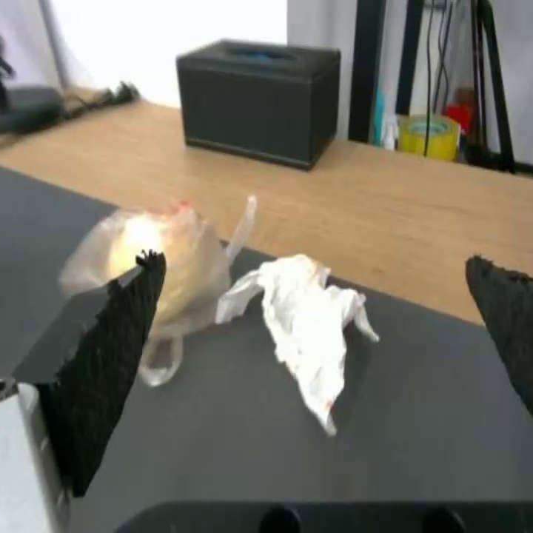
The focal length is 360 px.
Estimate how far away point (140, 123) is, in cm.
60.7
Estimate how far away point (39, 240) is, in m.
0.36
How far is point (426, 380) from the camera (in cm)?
24.1
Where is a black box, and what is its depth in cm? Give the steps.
Position in the image: (255, 101)
Edge pixels: (180, 97), (337, 110)
Size in the image = sqrt((337 - 180)**2 + (110 - 97)**2) = 158 px
True size ~ 22.2 cm
Depth = focal length * true size / size in the image = 360 * 22.2 / 158 = 50.6 cm
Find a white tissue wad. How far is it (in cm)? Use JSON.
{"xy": [307, 313], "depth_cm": 24.0}
